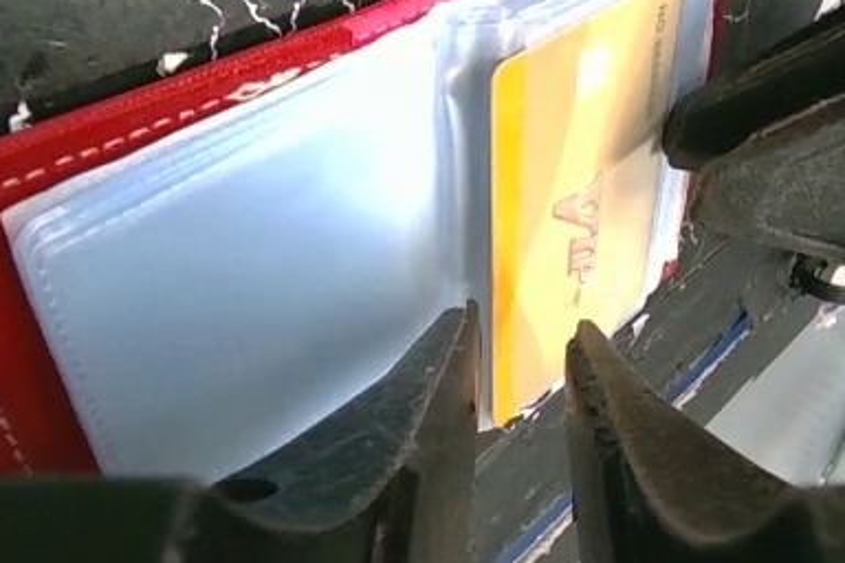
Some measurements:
The distance separating the gold card @ (x=582, y=97) from the fingertips is four centimetres.
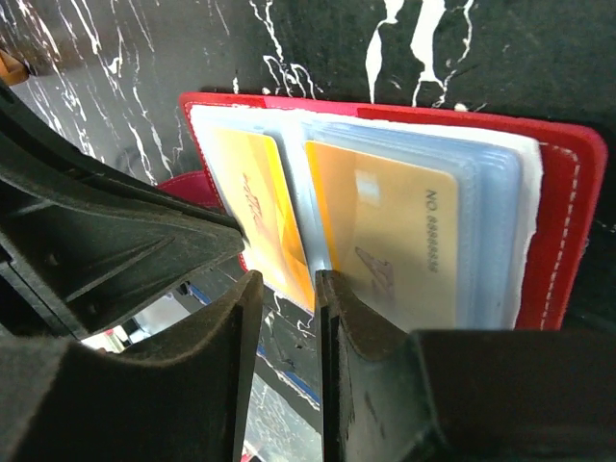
The distance separating the red cover @ (x=574, y=153) from the fingertips is ten centimetres.
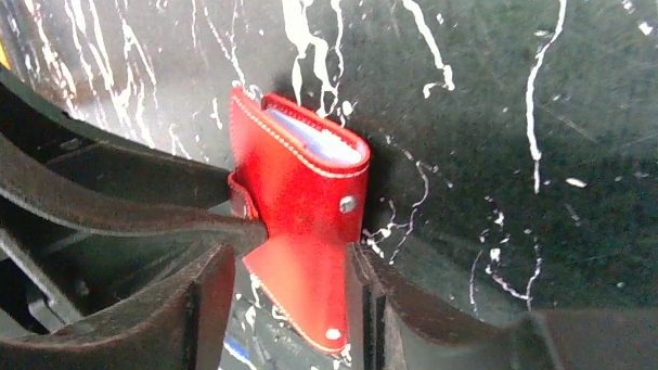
The distance separating the card holder @ (x=300, y=176) from the fingertips is three centimetres.
